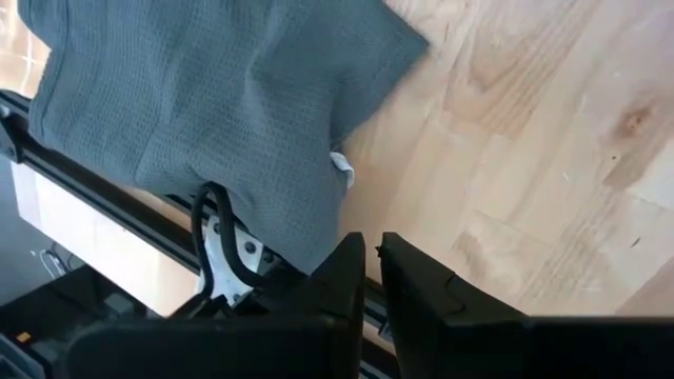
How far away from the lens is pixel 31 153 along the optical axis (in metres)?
0.332

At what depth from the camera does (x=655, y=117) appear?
0.157m

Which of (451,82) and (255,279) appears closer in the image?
(451,82)

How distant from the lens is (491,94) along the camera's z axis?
18.0cm

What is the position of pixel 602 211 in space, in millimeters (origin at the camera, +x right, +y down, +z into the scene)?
(139, 9, 177)

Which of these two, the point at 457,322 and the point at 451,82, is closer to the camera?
the point at 457,322

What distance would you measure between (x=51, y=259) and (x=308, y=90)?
108.37 inches

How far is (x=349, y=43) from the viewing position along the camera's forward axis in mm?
184

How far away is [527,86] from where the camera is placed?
0.173 meters

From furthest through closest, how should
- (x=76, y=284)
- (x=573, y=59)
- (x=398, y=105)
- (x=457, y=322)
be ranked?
(x=76, y=284)
(x=398, y=105)
(x=573, y=59)
(x=457, y=322)

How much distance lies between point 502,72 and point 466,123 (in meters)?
0.031

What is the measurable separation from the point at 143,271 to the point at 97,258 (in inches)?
3.00

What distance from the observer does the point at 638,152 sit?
0.164 meters

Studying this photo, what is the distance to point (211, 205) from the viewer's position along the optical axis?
246 millimetres

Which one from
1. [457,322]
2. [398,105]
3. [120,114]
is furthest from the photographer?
[120,114]

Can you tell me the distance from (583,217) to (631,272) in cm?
3.9

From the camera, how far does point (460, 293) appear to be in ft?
0.219

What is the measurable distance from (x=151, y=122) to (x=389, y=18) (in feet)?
0.533

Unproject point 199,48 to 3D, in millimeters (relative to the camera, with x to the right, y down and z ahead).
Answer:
(-86, -89, 208)

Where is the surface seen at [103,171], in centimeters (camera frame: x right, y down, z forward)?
(-16.4, -1.5, 23.5)

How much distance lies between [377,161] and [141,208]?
223 millimetres

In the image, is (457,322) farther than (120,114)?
No

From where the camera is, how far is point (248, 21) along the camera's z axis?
19.7cm
